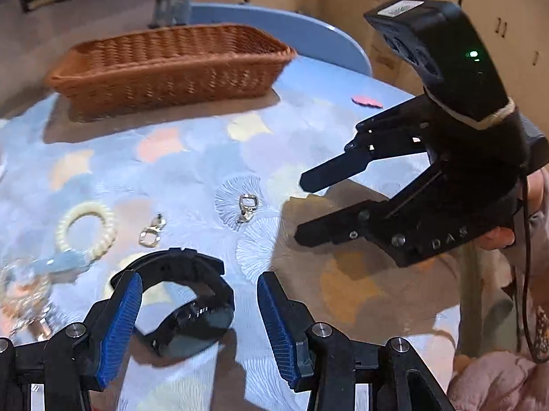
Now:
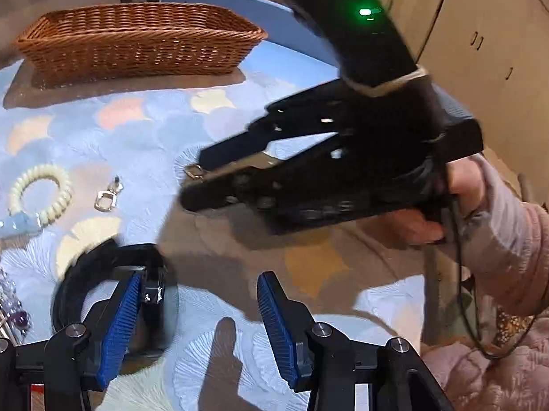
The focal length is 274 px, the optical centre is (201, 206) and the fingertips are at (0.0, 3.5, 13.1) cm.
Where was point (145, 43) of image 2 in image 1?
[177, 72]
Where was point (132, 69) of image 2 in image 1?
[167, 98]
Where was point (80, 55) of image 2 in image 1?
[114, 88]
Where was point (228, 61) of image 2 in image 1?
[261, 83]
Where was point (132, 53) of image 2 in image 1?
[165, 83]
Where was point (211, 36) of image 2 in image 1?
[242, 60]
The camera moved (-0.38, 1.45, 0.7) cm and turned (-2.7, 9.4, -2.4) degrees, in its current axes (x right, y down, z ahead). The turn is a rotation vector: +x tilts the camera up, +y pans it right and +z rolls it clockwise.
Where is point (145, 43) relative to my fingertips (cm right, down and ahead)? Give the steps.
In image 1: (177, 72)
Lens distortion: too large to triangulate
Depth ≈ 23.7 cm
Right of the camera ≈ -5.7 cm
Down from the camera ≈ -16.5 cm
Offset = (right, down, depth) − fingertips = (-5.7, -16.5, 23.7) − (0.0, 3.5, 13.1) = (-5.7, -20.0, 10.6) cm
If I closed now, would that point be between the fingertips? no
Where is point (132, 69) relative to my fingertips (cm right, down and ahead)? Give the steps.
In image 1: (167, 98)
Lens distortion: too large to triangulate
Depth ≈ 27.4 cm
Right of the camera ≈ -7.8 cm
Down from the camera ≈ -15.4 cm
Offset = (right, down, depth) − fingertips = (-7.8, -15.4, 27.4) − (0.0, 3.5, 13.1) = (-7.8, -18.9, 14.3) cm
If I closed now, would that point be between the fingertips? no
